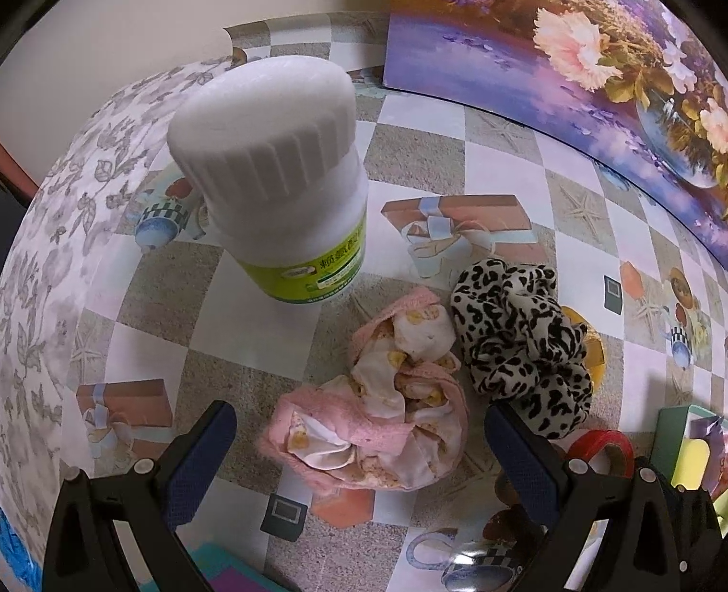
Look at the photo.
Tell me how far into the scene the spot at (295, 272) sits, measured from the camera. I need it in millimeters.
The spot at (295, 272) sits about 100 millimeters away.
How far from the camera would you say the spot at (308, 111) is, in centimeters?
Its depth is about 5.5 centimeters.
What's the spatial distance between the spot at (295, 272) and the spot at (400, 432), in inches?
Somewhere around 2.9 inches.
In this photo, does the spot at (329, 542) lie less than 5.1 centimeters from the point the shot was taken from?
no
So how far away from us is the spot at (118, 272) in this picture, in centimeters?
15.3 centimeters from the camera.
